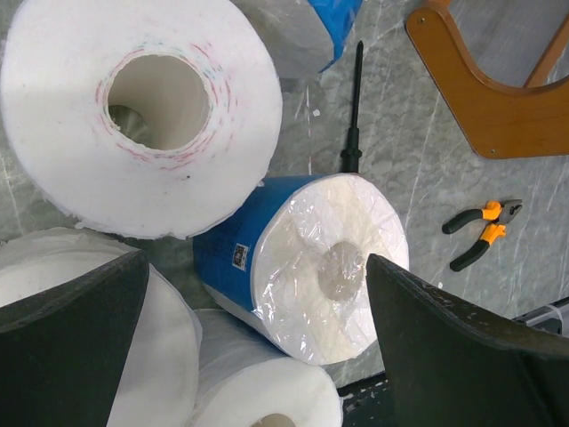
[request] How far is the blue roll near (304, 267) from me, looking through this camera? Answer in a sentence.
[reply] The blue roll near (304, 267) is at a depth of 0.207 meters.
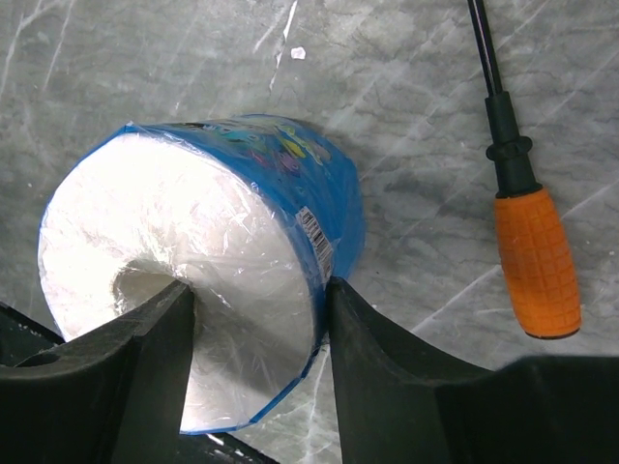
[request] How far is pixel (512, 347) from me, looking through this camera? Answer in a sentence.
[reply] Pixel (512, 347) is at a depth of 0.219 meters.
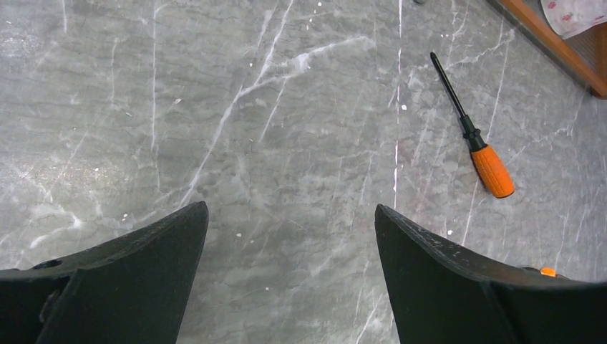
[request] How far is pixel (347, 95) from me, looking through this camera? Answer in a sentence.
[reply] Pixel (347, 95) is at a depth of 0.278 meters.
